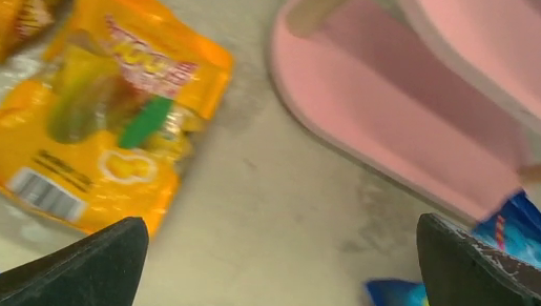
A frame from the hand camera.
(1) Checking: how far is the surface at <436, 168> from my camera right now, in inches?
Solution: about 19 inches
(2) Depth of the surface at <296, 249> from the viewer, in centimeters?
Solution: about 42 centimeters
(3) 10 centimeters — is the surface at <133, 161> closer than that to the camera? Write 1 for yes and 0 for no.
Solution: 0
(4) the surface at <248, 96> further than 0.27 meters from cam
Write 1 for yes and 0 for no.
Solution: 1
